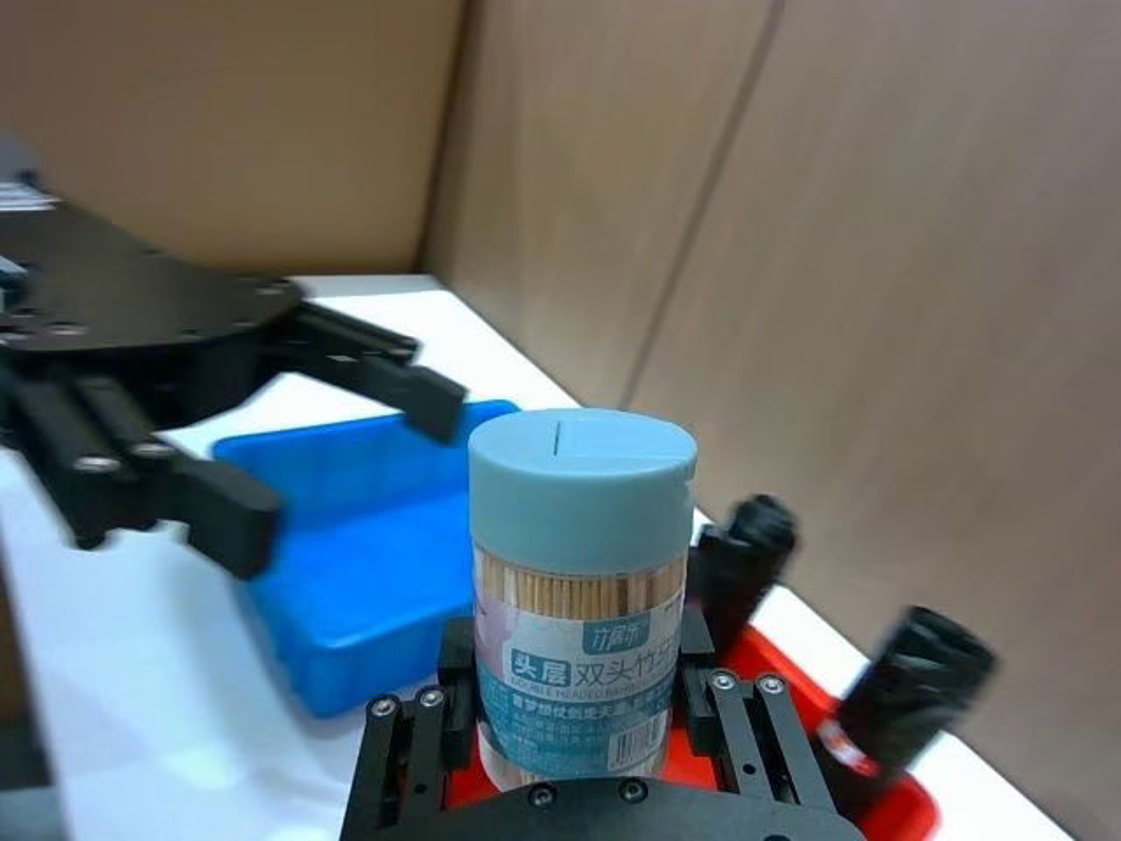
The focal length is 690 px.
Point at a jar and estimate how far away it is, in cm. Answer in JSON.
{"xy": [582, 507], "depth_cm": 11.9}
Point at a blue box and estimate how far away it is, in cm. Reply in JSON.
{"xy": [359, 591], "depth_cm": 45.4}
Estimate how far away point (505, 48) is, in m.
0.738
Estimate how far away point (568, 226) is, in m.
0.716
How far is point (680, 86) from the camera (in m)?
0.588
